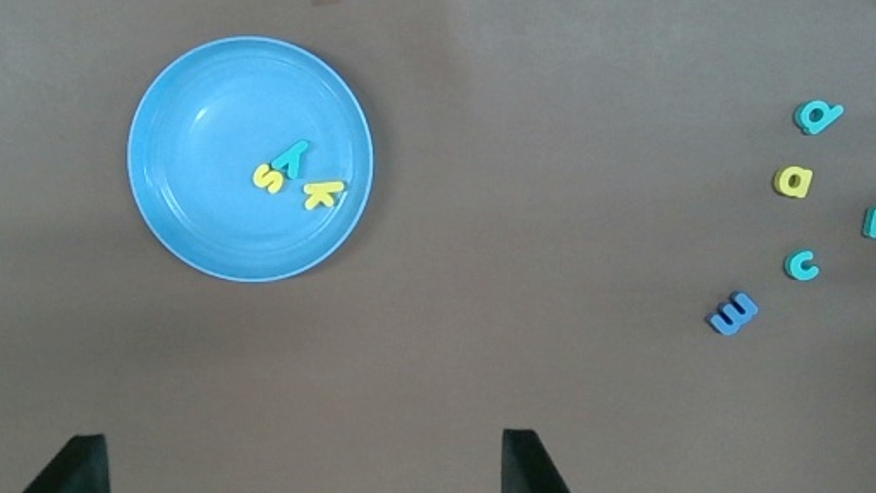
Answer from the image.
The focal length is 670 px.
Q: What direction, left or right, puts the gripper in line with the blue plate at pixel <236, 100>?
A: left
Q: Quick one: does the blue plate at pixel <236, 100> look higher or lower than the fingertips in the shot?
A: higher
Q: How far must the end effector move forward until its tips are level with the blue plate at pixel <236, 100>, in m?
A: 0.391
